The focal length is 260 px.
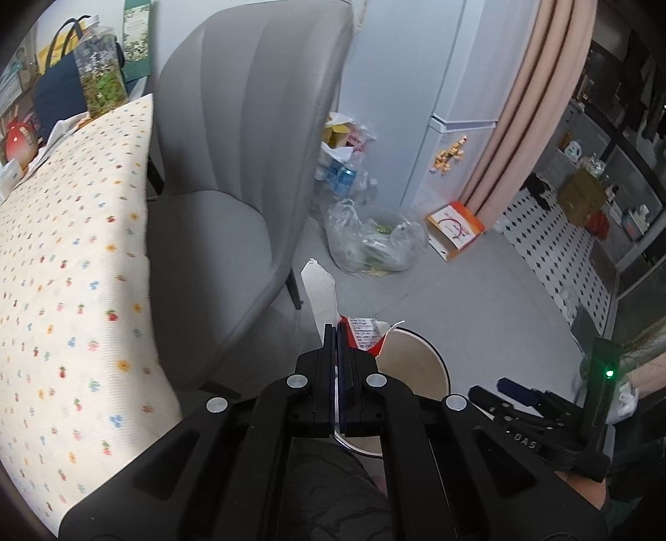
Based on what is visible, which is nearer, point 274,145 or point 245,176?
point 274,145

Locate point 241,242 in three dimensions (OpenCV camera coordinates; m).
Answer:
(-0.187, -0.048, 0.501)

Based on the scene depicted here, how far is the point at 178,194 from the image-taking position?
56.0cm

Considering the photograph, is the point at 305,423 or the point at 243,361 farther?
the point at 243,361

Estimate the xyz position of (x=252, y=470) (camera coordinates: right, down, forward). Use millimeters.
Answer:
(-18, 46, 42)

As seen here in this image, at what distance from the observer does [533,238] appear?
128.1 cm

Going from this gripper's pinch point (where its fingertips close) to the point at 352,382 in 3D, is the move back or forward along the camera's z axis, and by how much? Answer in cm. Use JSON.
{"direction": "back", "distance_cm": 4.9}

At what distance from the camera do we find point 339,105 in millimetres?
967

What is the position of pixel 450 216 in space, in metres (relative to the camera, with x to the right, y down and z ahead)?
(0.545, -0.232, 1.087)

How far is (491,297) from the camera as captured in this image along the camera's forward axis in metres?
1.01

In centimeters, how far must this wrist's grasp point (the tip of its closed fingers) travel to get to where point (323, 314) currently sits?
1.1

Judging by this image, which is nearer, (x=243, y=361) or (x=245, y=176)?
(x=245, y=176)

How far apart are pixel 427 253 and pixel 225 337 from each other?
94.6 cm

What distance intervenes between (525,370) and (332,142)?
1.28 metres

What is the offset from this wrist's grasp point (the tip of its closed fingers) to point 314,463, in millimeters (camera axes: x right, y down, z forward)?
(-24, 225, 133)

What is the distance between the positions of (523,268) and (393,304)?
33.45 inches

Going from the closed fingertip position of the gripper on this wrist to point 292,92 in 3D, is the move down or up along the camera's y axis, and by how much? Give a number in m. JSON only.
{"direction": "up", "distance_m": 0.281}

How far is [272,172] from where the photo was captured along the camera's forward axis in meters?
0.41

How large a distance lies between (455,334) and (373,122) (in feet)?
2.90

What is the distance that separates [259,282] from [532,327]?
123.0 centimetres

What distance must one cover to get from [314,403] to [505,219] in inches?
67.00

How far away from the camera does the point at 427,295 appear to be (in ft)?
3.23

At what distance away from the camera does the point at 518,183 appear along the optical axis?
868 millimetres

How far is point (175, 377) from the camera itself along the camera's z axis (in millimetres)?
348

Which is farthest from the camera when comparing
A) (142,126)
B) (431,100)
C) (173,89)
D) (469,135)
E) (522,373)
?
(522,373)

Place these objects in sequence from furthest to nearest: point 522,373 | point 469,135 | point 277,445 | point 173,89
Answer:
point 522,373
point 469,135
point 173,89
point 277,445

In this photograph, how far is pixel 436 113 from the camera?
0.63 metres
